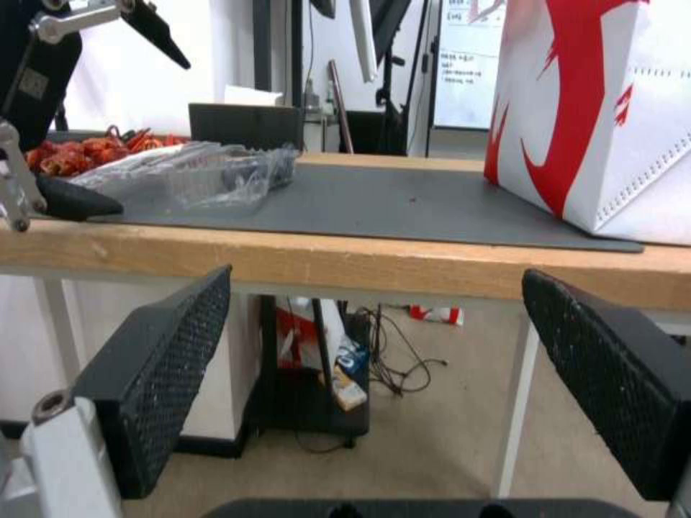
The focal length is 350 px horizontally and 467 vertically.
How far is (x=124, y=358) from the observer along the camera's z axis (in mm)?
79

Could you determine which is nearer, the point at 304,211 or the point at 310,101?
the point at 304,211

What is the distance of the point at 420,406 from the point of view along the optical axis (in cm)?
138.1

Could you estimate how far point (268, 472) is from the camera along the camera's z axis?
109.9cm

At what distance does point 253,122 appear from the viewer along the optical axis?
726 millimetres

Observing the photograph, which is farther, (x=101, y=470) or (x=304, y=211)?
(x=304, y=211)

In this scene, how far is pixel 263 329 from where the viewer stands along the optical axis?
3.925 feet

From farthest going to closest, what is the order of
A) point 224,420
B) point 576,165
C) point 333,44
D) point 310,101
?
point 333,44 > point 310,101 > point 224,420 > point 576,165

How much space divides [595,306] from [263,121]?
718 millimetres

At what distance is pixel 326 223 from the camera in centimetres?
29.3

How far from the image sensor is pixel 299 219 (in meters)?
0.303

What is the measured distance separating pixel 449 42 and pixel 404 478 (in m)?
2.213

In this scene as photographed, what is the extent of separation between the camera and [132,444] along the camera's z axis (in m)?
0.071

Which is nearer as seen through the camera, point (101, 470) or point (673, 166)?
point (101, 470)

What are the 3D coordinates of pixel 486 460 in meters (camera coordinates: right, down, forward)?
(0.473, 0.503, 1.181)

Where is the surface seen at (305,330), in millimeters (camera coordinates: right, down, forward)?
(-153, 185, 1273)

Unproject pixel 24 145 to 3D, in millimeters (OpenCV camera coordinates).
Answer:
(-199, -55, 212)

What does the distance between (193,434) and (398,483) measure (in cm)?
67.4

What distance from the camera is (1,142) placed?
0.656 ft

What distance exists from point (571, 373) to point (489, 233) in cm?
20.1

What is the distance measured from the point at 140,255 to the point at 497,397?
4.920 ft

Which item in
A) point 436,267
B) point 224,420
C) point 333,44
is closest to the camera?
point 436,267

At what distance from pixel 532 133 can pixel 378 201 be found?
0.171 metres
